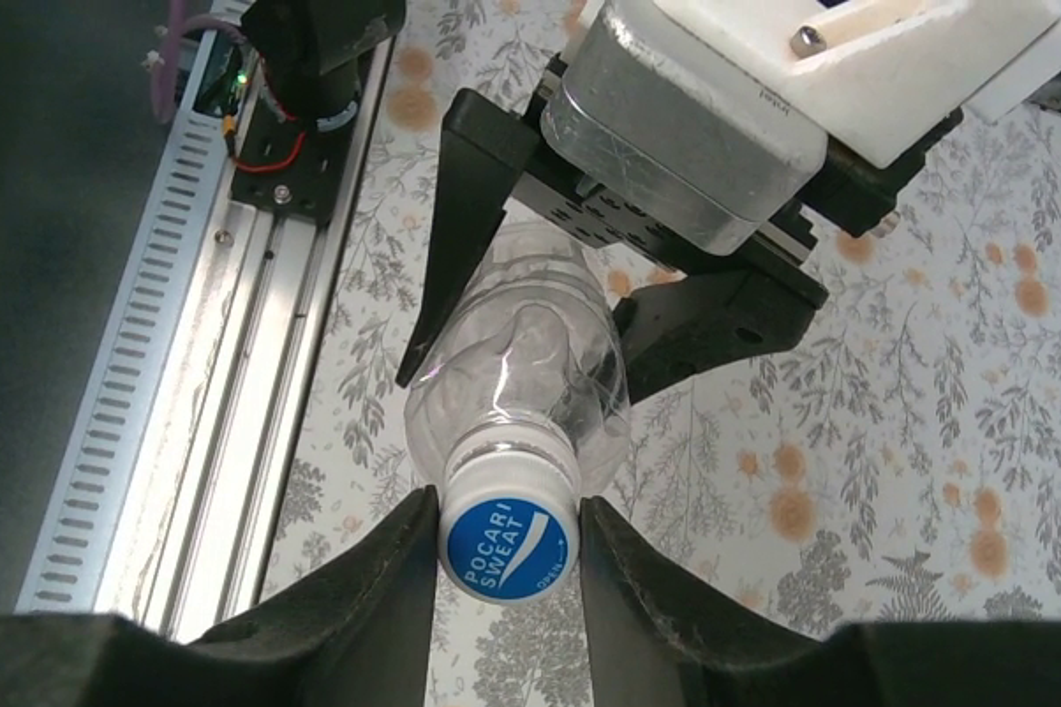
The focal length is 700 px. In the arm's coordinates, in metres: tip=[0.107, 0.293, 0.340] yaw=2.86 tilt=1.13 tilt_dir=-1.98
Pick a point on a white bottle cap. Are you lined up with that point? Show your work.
White bottle cap: pixel (510, 492)
Spot straight below the gripper: (508, 509)
Error right in the image ≈ -0.003 m
Error up in the image ≈ 0.002 m
Image right, in the arm's axes = (cos(yaw), sin(yaw)) = (cos(2.86), sin(2.86)) = (-0.961, 0.278)
Image up, in the arm's axes = (-sin(yaw), cos(yaw)) = (-0.278, -0.961)
Move = error right × image right + error up × image up = -0.003 × (-0.961, 0.278) + 0.002 × (-0.278, -0.961) = (0.002, -0.003) m
Target = tip + move = (0.107, 0.293) + (0.002, -0.003) = (0.109, 0.290) m
Length of the move = √(0.002² + (-0.003)²) = 0.004 m
Lined up (within 0.02 m)? 0.004 < 0.02, so yes
